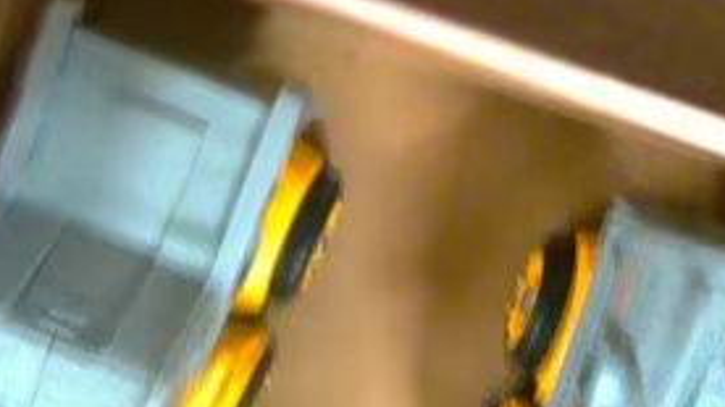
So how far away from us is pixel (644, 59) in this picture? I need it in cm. 20.4
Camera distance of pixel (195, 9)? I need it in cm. 20.8
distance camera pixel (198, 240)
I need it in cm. 15.0
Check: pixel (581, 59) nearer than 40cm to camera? Yes.
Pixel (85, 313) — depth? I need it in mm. 145
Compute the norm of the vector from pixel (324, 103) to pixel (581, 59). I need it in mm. 63
